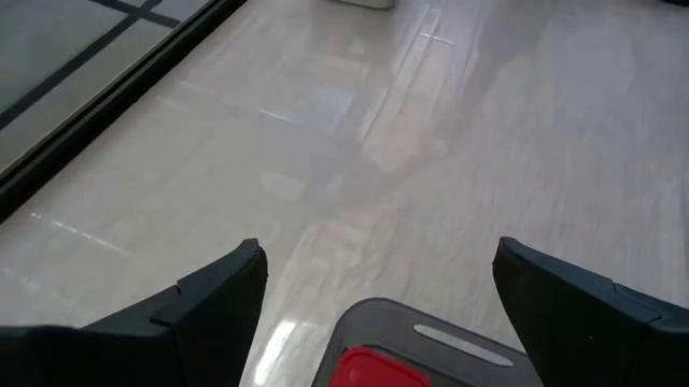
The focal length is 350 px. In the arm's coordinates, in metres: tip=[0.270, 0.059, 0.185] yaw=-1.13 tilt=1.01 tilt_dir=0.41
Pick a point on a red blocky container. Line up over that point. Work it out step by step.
Red blocky container: at (370, 369)
Where the gripper would land: (358, 345)
Offset right in the image ≈ 0.007 m
Offset up in the image ≈ -0.012 m
Image right, in the arm's axes = (cos(yaw), sin(yaw)) = (cos(-1.13), sin(-1.13)) = (0.427, -0.904)
Image up, in the arm's axes = (-sin(yaw), cos(yaw)) = (0.904, 0.427)
Move = offset right · image right + offset up · image up = 0.007 · (0.427, -0.904) + (-0.012) · (0.904, 0.427) = (-0.008, -0.011) m
Target = tip + move = (0.270, 0.059) + (-0.008, -0.011) = (0.262, 0.048) m
Length of the move = √((-0.008)² + (-0.011)²) = 0.014 m
Lined up to begin with (within 0.02 m)? 0.014 < 0.02, so yes
